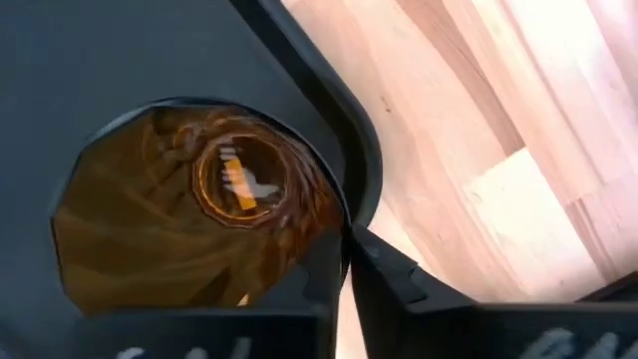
The off-center distance of the tray seen at 90,69 from the gripper centerline is 15.3cm left.
In end-effector coordinates, the vertical delta from the gripper's pointing axis to the tray seen at 90,69 is 5.1cm up.
Along where the gripper points, the separation between its tips and the tray seen at 90,69 is 11.7cm.
